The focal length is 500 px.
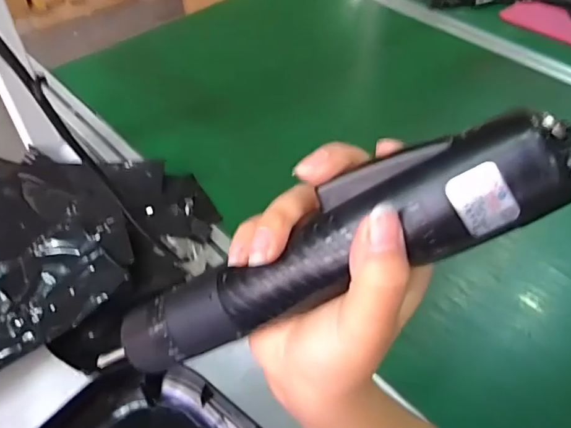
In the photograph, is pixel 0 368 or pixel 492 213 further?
pixel 0 368

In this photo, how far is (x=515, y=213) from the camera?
163 mm

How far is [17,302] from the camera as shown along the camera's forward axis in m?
0.478

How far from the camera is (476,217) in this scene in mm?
164

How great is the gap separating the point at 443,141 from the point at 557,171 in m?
0.036

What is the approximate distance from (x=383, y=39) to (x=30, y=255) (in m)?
0.787

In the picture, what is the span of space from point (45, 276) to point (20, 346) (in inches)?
2.86

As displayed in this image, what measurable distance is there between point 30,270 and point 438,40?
80.4cm

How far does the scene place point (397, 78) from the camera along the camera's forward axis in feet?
3.406

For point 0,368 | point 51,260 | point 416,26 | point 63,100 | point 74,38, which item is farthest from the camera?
point 74,38

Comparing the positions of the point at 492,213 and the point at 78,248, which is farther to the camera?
the point at 78,248

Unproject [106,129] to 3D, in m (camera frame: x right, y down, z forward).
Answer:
(-0.273, -0.129, 0.743)

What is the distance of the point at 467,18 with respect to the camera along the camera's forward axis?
3.142 ft

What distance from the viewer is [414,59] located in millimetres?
997

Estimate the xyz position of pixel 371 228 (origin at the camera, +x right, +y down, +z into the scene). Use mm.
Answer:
(28, 5, 164)

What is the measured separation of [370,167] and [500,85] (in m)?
0.830

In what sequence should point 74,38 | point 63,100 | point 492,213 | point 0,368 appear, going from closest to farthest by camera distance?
point 492,213 → point 0,368 → point 63,100 → point 74,38

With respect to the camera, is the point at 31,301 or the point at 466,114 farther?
the point at 466,114

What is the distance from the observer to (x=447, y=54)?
94.7 centimetres

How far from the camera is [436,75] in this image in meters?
0.985

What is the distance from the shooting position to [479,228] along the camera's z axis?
0.546ft

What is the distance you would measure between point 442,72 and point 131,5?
207.2 cm

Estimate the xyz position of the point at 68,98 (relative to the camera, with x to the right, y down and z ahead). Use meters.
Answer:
(-0.346, -0.184, 0.778)
